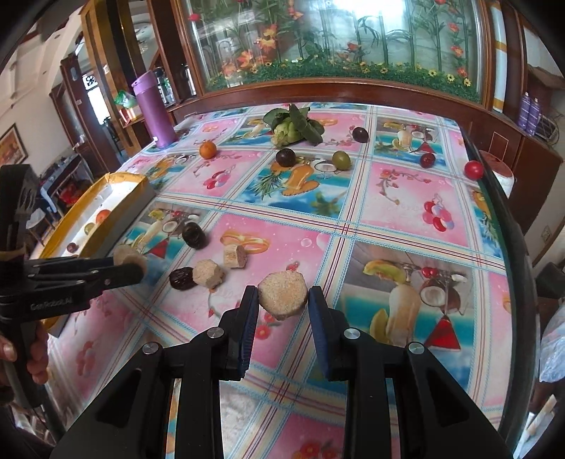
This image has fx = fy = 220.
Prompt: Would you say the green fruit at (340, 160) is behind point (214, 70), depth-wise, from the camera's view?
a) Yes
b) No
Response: b

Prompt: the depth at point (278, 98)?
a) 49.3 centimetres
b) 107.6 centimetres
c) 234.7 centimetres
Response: b

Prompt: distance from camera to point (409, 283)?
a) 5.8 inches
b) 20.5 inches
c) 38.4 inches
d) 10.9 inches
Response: a

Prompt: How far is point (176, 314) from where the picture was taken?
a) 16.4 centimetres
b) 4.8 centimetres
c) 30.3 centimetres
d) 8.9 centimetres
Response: a

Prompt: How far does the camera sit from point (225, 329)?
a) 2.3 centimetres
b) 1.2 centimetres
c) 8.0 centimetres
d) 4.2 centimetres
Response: c

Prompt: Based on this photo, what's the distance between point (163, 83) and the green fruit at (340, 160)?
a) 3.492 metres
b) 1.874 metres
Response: b

